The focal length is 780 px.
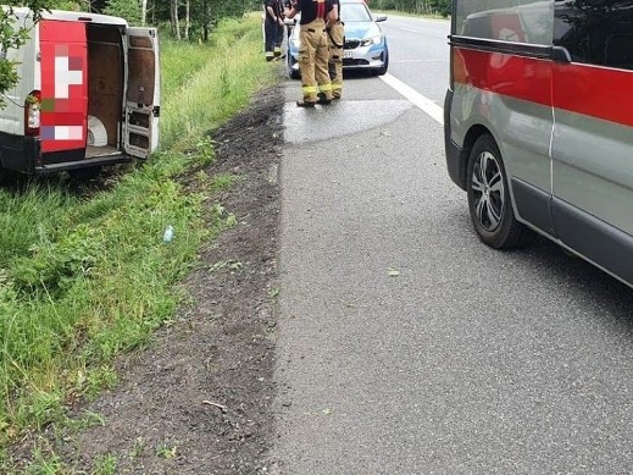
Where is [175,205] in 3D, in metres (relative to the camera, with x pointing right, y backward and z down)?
(-1.40, -7.62, -0.31)

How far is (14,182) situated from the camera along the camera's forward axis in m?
9.60

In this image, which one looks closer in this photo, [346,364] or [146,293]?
[346,364]

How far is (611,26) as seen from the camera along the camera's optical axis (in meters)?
3.65

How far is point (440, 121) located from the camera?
32.8 ft

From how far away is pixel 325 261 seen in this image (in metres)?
5.30

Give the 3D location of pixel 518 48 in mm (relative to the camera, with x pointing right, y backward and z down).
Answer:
(1187, -4581, -1111)

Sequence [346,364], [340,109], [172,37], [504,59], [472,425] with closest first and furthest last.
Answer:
[472,425]
[346,364]
[504,59]
[340,109]
[172,37]

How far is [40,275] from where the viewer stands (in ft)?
21.6

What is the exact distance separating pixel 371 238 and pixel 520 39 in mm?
1820

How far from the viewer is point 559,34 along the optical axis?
4.13 meters

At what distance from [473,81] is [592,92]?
157 cm

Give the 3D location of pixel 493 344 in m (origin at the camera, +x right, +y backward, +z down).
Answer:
(0.89, -3.98, 0.54)

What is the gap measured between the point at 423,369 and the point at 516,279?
4.36 feet

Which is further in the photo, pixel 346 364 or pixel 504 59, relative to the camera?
pixel 504 59

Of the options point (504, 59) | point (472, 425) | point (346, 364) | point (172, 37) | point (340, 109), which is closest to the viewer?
point (472, 425)

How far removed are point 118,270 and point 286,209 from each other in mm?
1476

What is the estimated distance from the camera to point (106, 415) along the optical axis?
383cm

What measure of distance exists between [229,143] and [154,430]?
706 centimetres

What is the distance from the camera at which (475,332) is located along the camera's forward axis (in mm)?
4132

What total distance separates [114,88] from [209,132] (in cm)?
180

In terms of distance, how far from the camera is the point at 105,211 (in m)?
9.02

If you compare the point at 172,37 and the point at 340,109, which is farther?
the point at 172,37
